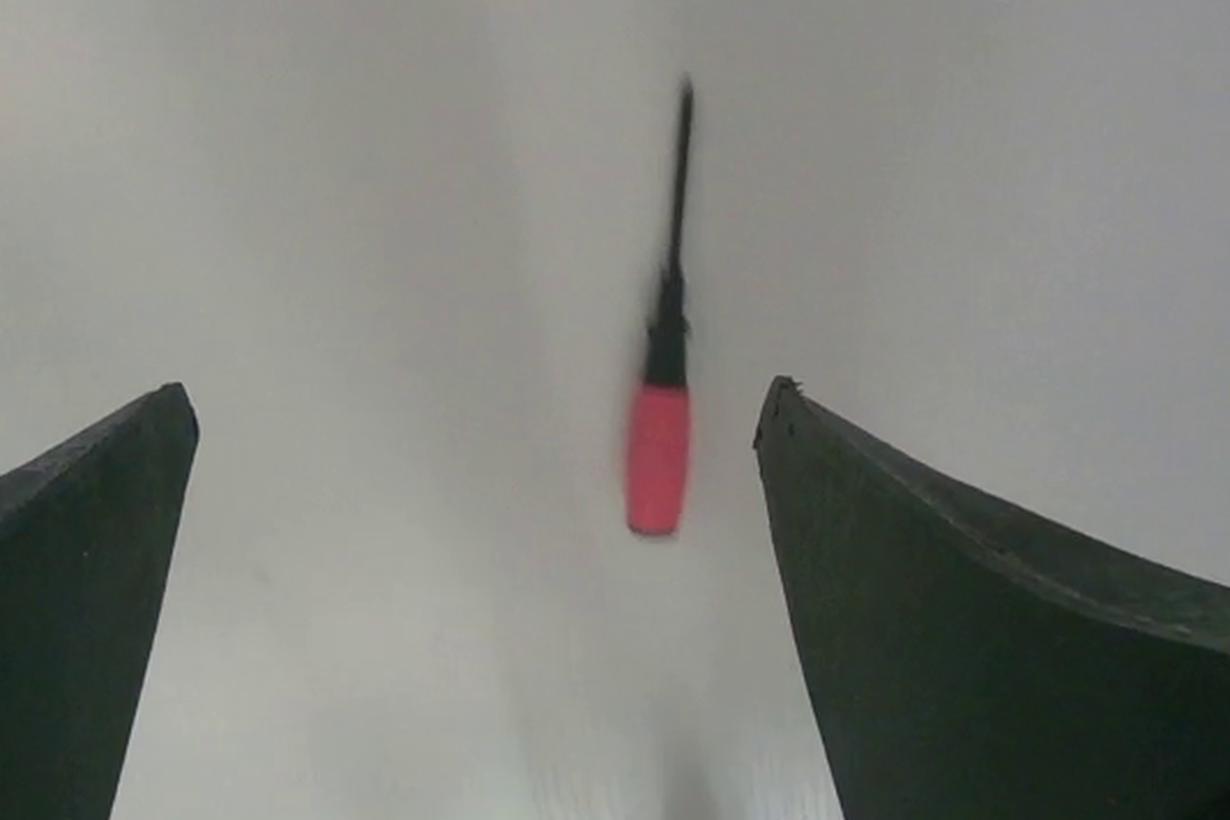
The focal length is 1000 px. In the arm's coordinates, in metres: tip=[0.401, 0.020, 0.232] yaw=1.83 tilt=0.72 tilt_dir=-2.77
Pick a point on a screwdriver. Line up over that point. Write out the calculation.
Screwdriver: at (662, 413)
Where the gripper would land: (539, 234)
Error right in the picture ≈ 0.045 m
Error up in the picture ≈ -0.064 m
Picture right, in the arm's axes = (cos(yaw), sin(yaw)) = (cos(1.83), sin(1.83)) = (-0.256, 0.967)
Picture up, in the arm's axes = (-sin(yaw), cos(yaw)) = (-0.967, -0.256)
Move = error right × picture right + error up × picture up = 0.045 × (-0.256, 0.967) + (-0.064) × (-0.967, -0.256) = (0.050, 0.060) m
Goal = tip + move = (0.401, 0.020) + (0.050, 0.060) = (0.451, 0.080) m
Distance to move = √(0.050² + 0.060²) = 0.078 m
Already lined up (within 0.02 m)? 0.078 ≥ 0.02, so no
